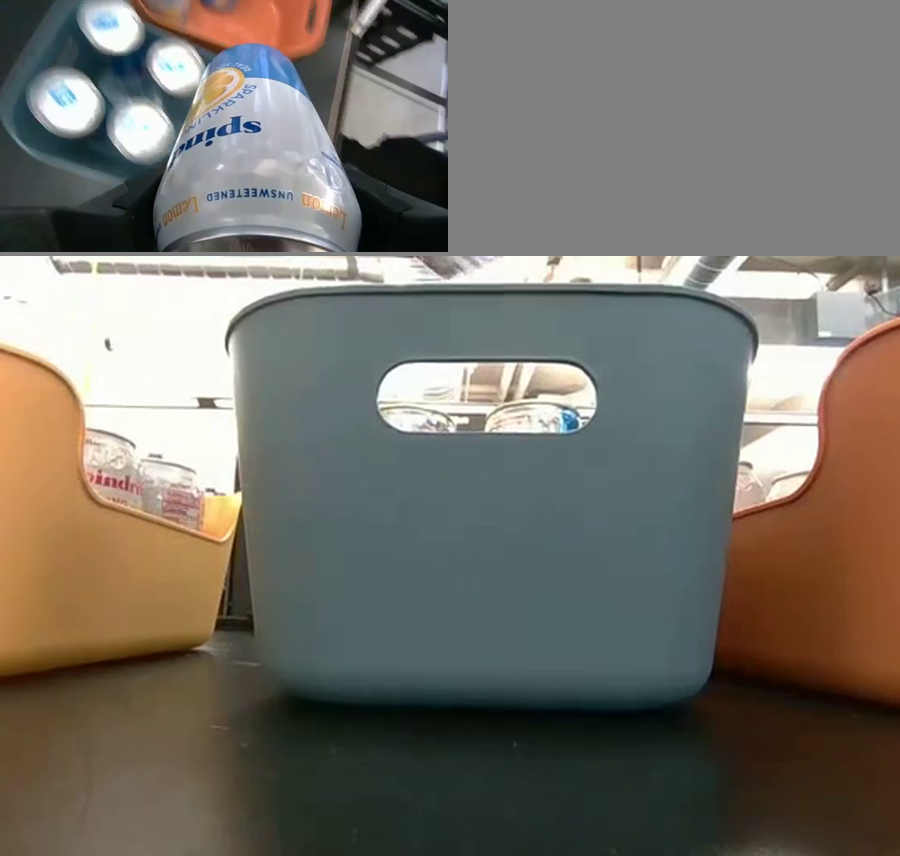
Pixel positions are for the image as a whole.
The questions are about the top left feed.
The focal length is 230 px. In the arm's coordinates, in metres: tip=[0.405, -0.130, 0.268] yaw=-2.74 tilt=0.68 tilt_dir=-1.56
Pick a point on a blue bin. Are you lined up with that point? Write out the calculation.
Blue bin: at (42, 63)
Going straight down, the gripper lands at: (246, 167)
Error right in the image ≈ -0.155 m
Error up in the image ≈ 0.107 m
Image right, in the arm's axes = (cos(yaw), sin(yaw)) = (cos(-2.74), sin(-2.74)) = (-0.920, -0.391)
Image up, in the arm's axes = (-sin(yaw), cos(yaw)) = (0.391, -0.920)
Move = error right · image right + error up · image up = -0.155 · (-0.920, -0.391) + 0.107 · (0.391, -0.920) = (0.184, -0.038) m
Target = tip + move = (0.405, -0.130) + (0.184, -0.038) = (0.589, -0.168) m
Distance to move = √(0.184² + (-0.038)²) = 0.188 m
Lined up (within 0.02 m)? 0.188 ≥ 0.02, so no
